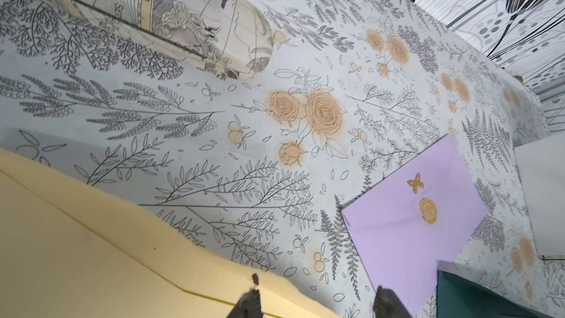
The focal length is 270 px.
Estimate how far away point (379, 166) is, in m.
0.269
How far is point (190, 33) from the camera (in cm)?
16.2
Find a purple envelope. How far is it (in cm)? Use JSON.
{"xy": [410, 232], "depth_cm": 26.0}
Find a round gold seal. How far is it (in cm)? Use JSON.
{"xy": [429, 211], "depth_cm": 28.9}
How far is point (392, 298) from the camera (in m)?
0.087
